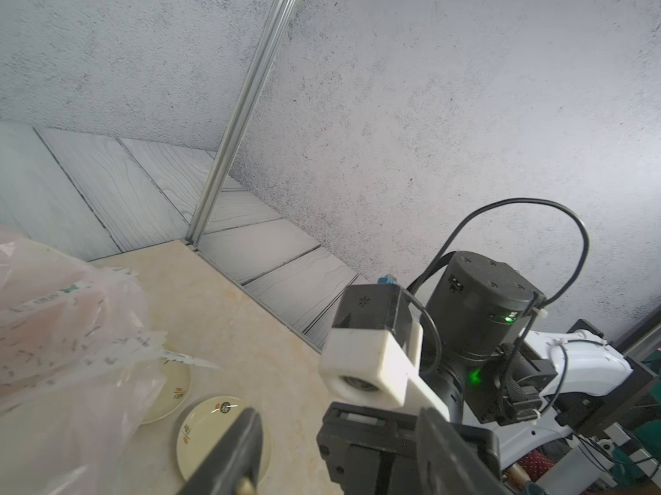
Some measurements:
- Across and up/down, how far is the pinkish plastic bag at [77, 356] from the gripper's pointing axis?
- 7.8 in to the left, 3.1 in down.
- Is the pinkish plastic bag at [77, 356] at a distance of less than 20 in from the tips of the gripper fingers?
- Yes.
